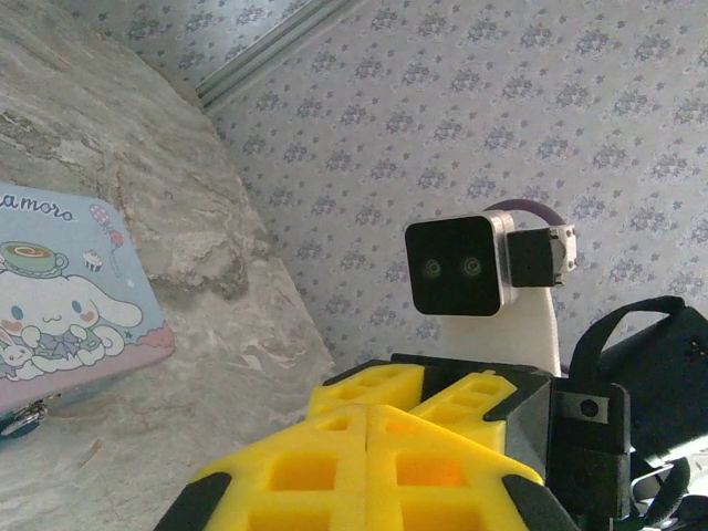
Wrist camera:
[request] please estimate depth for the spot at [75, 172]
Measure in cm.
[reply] In this image, the depth of the spot at [75, 172] is roughly 42.4 centimeters.
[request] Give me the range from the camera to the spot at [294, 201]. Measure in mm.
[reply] Seen from the camera, the spot at [294, 201] lies at a depth of 811 millimeters.
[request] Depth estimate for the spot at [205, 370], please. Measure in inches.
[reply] The camera sees the spot at [205, 370] at a depth of 17.8 inches.
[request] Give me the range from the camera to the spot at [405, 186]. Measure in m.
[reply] The depth of the spot at [405, 186] is 0.759 meters.
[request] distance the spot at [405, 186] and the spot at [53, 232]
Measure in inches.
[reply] Going straight from the spot at [405, 186] to the spot at [53, 232] covers 22.7 inches.
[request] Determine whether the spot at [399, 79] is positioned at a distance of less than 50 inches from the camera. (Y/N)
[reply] Y
